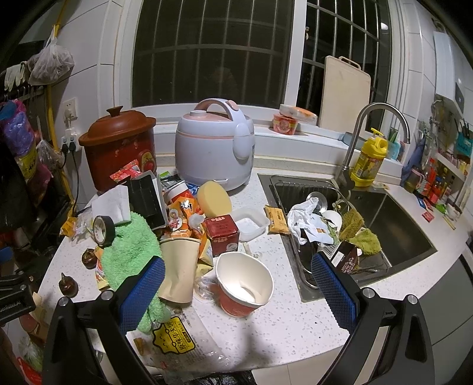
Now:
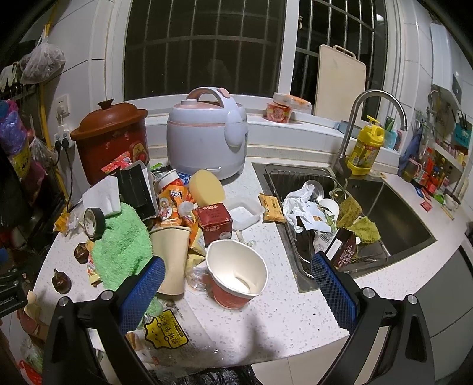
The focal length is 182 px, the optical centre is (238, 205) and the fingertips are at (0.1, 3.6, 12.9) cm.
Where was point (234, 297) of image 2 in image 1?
[241, 305]
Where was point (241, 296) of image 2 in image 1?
[247, 305]
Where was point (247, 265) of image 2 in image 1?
[253, 275]
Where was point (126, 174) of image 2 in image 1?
[137, 184]
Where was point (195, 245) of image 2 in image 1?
[204, 255]
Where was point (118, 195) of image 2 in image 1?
[129, 205]
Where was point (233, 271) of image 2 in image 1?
[240, 281]
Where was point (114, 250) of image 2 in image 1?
[124, 259]
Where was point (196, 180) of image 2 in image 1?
[204, 191]
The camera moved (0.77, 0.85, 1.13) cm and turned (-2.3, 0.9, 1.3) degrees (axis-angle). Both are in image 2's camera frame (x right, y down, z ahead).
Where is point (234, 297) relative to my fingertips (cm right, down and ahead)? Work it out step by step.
Same point in image 1: (241, 305)
Lens distortion: too large to triangulate
Depth ~ 18.5 cm
Right of the camera ~ -0.4 cm
Down from the camera ~ 10.2 cm
Offset = (right, down, depth) - fingertips = (-0.4, 10.2, 18.5) - (0.1, 3.6, 12.9) = (-0.5, 6.6, 5.6) cm
Between the fingers? no
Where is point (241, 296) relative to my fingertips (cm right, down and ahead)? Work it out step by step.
Same point in image 1: (247, 305)
Lens distortion: too large to triangulate
Depth ~ 17.5 cm
Right of the camera ~ 0.3 cm
Down from the camera ~ 9.5 cm
Offset = (right, down, depth) - fingertips = (0.3, 9.5, 17.5) - (0.1, 3.6, 12.9) = (0.2, 5.9, 4.6) cm
Between the fingers? no
